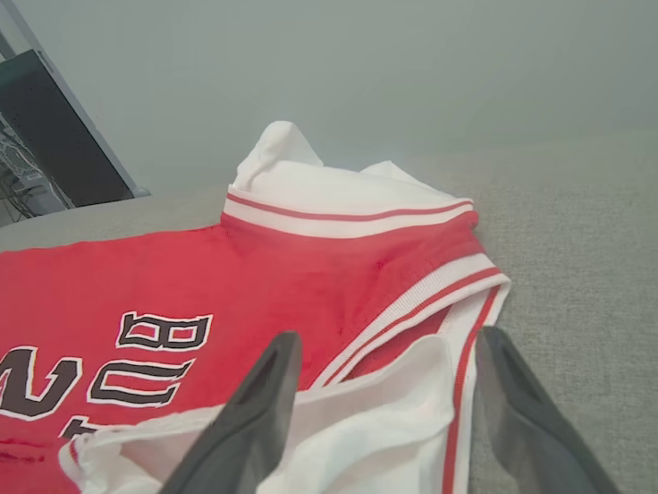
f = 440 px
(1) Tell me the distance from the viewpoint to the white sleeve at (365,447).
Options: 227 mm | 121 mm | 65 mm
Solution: 121 mm
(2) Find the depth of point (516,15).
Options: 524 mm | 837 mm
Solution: 524 mm
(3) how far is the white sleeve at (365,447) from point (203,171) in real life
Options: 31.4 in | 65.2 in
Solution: 31.4 in
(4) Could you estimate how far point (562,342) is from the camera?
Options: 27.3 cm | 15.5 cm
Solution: 15.5 cm
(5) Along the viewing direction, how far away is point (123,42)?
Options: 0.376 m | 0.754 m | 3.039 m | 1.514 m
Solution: 0.754 m
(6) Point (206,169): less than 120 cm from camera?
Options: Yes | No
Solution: Yes
